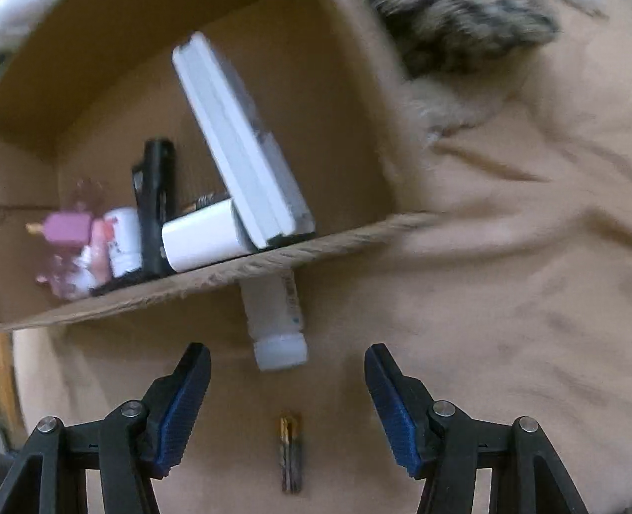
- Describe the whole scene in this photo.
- An open cardboard box holding an assortment of small items, including white, black and pink ones, sits on a wrinkled beige cloth. A battery lies on the cloth in front of the box, and a white-capped container is partly hidden by the box's edge. Two black gripper fingers with blue pads reach in from the bottom of the view.
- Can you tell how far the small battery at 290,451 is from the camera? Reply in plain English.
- Maybe 0.14 m.
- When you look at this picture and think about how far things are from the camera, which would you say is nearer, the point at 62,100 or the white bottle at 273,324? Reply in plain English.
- The white bottle at 273,324, by the look of it.
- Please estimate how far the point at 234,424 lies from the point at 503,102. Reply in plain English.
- About 0.24 m apart.
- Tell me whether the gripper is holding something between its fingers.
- No, the gripper's fingers are open and not holding anything.
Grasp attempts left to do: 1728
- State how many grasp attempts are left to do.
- 1728 grasp attempts
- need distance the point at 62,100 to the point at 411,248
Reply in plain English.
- They're about 0.28 m apart.
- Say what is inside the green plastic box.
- The box is brown cardboard rather than green plastic, and it holds small items such as a white cylinder, a black object and a pink object.
